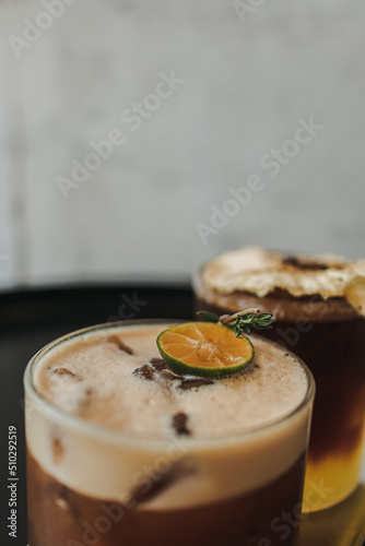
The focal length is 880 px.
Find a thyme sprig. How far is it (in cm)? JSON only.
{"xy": [240, 320], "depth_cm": 29.7}
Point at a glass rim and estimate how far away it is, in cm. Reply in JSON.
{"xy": [143, 437], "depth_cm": 23.9}
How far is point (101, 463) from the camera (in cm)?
24.3
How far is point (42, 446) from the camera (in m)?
0.256
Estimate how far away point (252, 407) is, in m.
0.260
